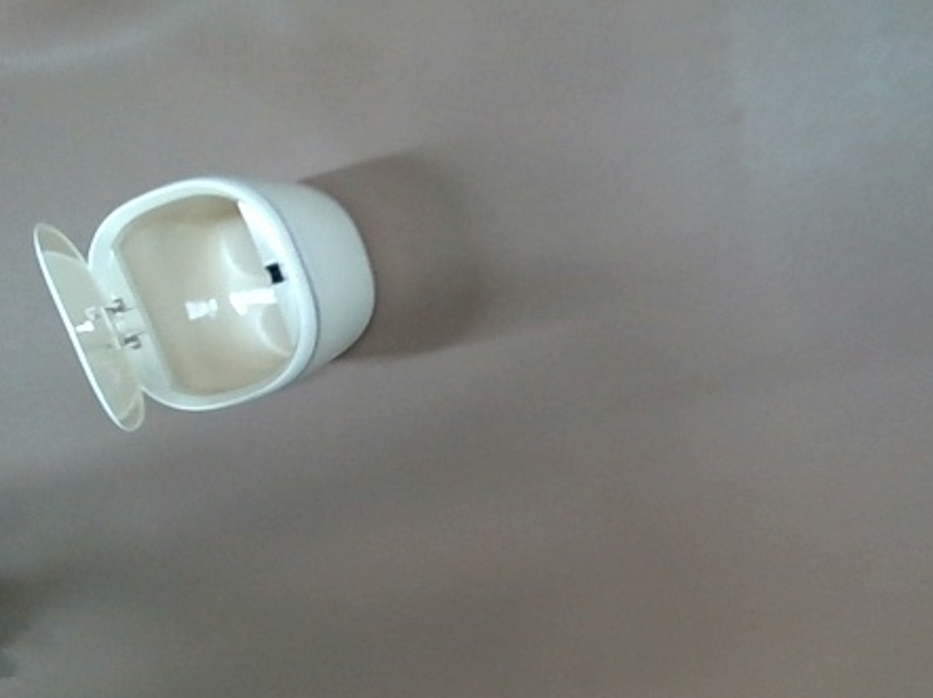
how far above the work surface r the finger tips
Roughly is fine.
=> ~44 cm.
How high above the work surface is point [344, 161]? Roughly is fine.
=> ~0 cm.
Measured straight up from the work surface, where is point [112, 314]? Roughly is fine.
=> ~15 cm.
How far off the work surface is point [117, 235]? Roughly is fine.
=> ~14 cm.
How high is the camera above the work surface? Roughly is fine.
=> ~57 cm.
